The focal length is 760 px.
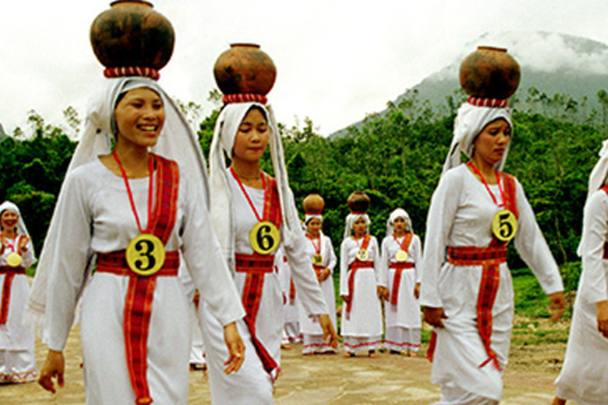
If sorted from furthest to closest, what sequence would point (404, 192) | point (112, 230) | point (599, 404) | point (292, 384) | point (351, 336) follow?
point (404, 192)
point (351, 336)
point (292, 384)
point (599, 404)
point (112, 230)

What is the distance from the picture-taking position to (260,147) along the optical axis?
431 cm

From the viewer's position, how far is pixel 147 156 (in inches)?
136

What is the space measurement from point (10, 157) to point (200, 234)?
35123 millimetres

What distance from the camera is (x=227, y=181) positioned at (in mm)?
4285

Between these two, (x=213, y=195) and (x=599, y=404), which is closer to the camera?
(x=213, y=195)

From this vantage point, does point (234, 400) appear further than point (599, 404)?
No

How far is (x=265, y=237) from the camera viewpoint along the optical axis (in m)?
4.26

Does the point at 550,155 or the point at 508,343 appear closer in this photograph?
the point at 508,343

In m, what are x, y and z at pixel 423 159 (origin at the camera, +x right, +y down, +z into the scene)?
(4.64, -1.69, 29.45)

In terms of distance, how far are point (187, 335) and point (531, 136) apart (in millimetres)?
26376

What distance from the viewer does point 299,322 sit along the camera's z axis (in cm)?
1253

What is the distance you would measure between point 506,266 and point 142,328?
231 cm

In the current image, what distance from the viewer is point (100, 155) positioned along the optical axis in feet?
11.4

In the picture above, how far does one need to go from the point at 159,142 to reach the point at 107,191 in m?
0.46

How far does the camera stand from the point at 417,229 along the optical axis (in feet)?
75.8

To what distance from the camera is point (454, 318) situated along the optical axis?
170 inches

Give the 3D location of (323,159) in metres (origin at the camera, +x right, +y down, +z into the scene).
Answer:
(0.89, -1.94, 34.33)

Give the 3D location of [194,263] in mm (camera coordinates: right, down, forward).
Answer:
(-480, 273, 3421)

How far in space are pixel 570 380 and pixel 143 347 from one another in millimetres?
3303

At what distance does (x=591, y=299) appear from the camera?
16.3 ft

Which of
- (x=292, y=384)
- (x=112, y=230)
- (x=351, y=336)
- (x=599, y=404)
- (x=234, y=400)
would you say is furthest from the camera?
(x=351, y=336)

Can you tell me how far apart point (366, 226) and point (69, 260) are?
868cm
